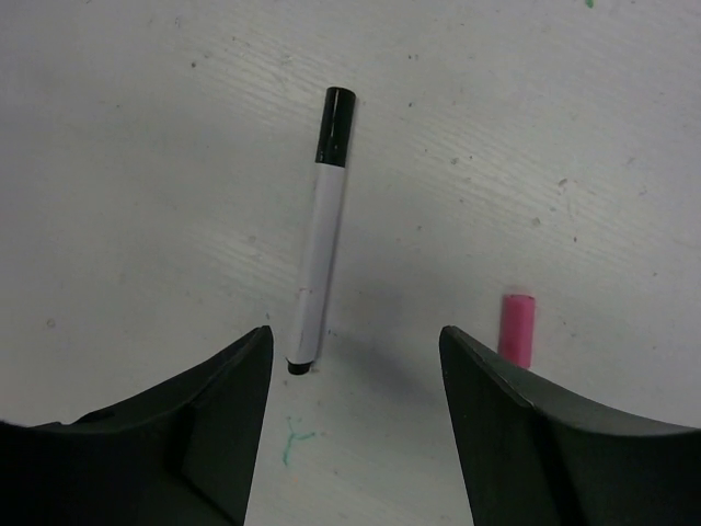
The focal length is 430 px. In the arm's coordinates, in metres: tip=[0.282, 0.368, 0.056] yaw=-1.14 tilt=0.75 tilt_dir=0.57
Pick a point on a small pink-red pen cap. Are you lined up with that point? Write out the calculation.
Small pink-red pen cap: at (515, 347)
Spot straight below the gripper: (368, 297)
Gap right in the picture ≈ 0.063 m
Gap up in the picture ≈ -0.019 m
Picture right, in the arm's axes = (cos(yaw), sin(yaw)) = (cos(-1.14), sin(-1.14)) = (0.418, -0.909)
Picture up, in the arm's axes = (-sin(yaw), cos(yaw)) = (0.909, 0.418)
Move = gap right × picture right + gap up × picture up = 0.063 × (0.418, -0.909) + (-0.019) × (0.909, 0.418) = (0.009, -0.065) m
New position = tip + move = (0.282, 0.368) + (0.009, -0.065) = (0.291, 0.303) m
Length of the move = √(0.009² + (-0.065)²) = 0.066 m
Lined up (within 0.02 m)? 0.066 ≥ 0.02, so no
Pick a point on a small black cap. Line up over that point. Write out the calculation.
Small black cap: at (298, 369)
Spot straight below the gripper: (368, 297)
Gap right in the picture ≈ -0.032 m
Gap up in the picture ≈ -0.035 m
Picture right, in the arm's axes = (cos(yaw), sin(yaw)) = (cos(-1.14), sin(-1.14)) = (0.418, -0.909)
Picture up, in the arm's axes = (-sin(yaw), cos(yaw)) = (0.909, 0.418)
Move = gap right × picture right + gap up × picture up = -0.032 × (0.418, -0.909) + (-0.035) × (0.909, 0.418) = (-0.045, 0.014) m
New position = tip + move = (0.282, 0.368) + (-0.045, 0.014) = (0.237, 0.382) m
Length of the move = √((-0.045)² + 0.014²) = 0.047 m
Lined up already (within 0.02 m)? 0.047 ≥ 0.02, so no
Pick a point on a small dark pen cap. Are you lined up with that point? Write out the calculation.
Small dark pen cap: at (336, 119)
Spot straight below the gripper: (368, 297)
Gap right in the picture ≈ -0.012 m
Gap up in the picture ≈ 0.075 m
Picture right, in the arm's axes = (cos(yaw), sin(yaw)) = (cos(-1.14), sin(-1.14)) = (0.418, -0.909)
Picture up, in the arm's axes = (-sin(yaw), cos(yaw)) = (0.909, 0.418)
Move = gap right × picture right + gap up × picture up = -0.012 × (0.418, -0.909) + 0.075 × (0.909, 0.418) = (0.063, 0.042) m
New position = tip + move = (0.282, 0.368) + (0.063, 0.042) = (0.345, 0.410) m
Length of the move = √(0.063² + 0.042²) = 0.076 m
Lined up (within 0.02 m)? 0.076 ≥ 0.02, so no
